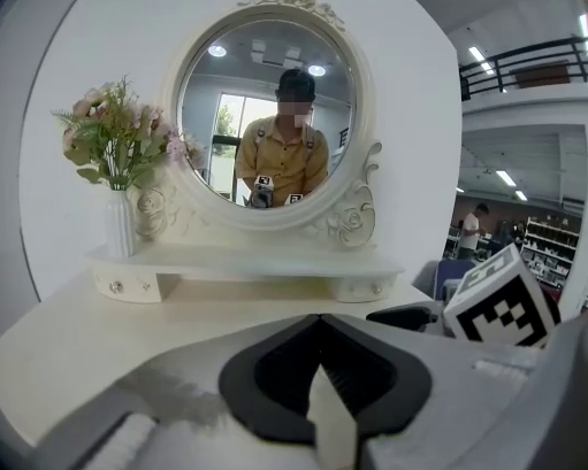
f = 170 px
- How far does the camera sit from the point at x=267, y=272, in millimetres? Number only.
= 317
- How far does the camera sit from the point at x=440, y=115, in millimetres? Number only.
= 463
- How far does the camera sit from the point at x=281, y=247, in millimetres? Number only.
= 436
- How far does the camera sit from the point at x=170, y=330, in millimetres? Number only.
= 246
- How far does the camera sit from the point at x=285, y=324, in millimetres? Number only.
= 91
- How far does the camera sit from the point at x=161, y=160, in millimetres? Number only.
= 295
